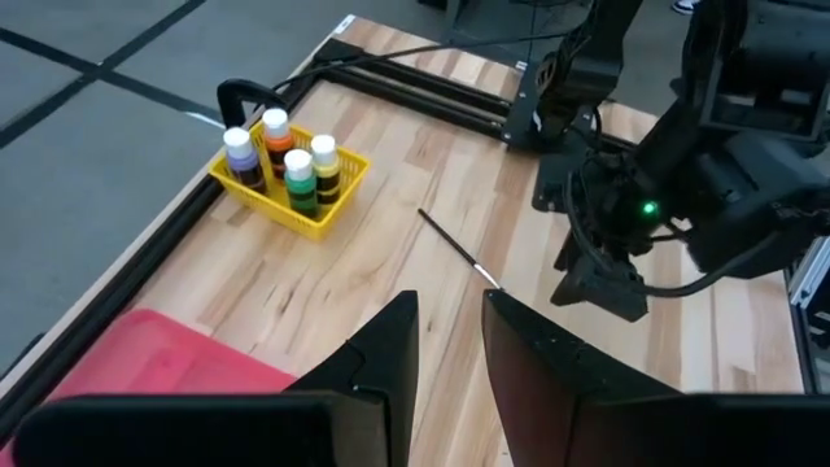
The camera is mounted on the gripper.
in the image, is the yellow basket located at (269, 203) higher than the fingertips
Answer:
Yes.
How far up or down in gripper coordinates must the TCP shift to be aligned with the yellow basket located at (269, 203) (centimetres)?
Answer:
Move the gripper 6.6cm down.
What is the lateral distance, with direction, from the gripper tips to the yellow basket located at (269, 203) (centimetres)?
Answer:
Probably 17.4cm to the left.
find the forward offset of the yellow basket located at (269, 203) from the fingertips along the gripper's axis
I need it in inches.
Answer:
13.7in more.
